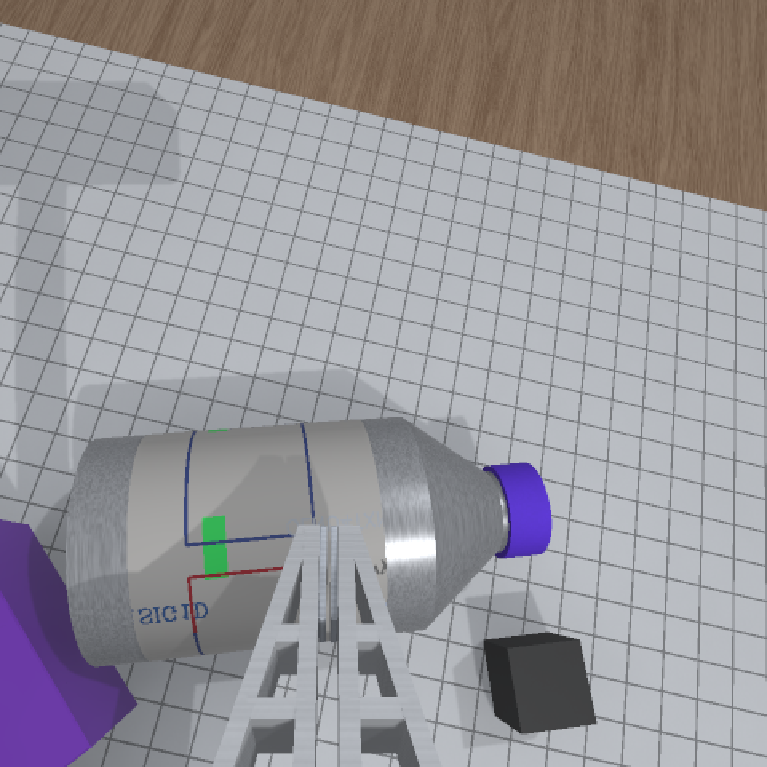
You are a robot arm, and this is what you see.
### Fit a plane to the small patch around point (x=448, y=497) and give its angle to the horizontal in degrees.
37°

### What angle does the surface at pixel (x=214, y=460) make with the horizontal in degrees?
35°

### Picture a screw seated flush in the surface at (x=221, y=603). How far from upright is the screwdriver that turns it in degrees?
34°

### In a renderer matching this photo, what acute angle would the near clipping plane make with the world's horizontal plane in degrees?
20°

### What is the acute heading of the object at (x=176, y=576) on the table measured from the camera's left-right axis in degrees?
7°

